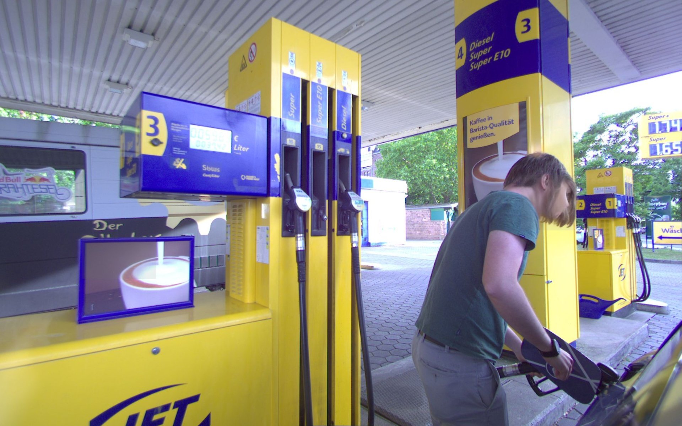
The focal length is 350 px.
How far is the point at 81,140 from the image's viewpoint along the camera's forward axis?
443cm

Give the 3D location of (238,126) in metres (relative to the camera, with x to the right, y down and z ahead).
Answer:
(-0.43, -0.35, 1.54)

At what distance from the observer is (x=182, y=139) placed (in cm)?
118

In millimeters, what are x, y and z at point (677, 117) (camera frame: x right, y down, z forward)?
(15572, -4010, 16097)

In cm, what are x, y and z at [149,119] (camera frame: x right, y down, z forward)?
(-68, -31, 128)

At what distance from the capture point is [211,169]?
153 cm

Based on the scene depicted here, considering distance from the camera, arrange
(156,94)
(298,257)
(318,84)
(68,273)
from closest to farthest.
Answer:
(156,94), (318,84), (68,273), (298,257)

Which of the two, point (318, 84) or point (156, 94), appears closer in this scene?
point (156, 94)

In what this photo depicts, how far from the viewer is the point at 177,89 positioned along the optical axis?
49.7 inches

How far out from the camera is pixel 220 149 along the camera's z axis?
1.30 metres

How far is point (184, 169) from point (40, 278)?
4155 mm

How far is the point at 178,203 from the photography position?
16.1 feet

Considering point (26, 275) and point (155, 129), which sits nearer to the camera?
point (155, 129)

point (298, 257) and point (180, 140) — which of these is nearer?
point (180, 140)

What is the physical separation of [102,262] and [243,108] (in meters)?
4.16

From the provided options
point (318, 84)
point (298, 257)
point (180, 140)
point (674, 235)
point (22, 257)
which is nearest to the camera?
point (180, 140)

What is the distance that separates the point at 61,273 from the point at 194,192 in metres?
4.00

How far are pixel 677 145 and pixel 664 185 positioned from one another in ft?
179

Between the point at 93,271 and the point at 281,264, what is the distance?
8.23 meters

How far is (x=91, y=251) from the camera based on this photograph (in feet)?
14.2

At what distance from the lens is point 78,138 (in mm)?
4423

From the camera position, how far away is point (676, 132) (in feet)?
52.8

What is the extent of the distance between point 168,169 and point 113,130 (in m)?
4.32
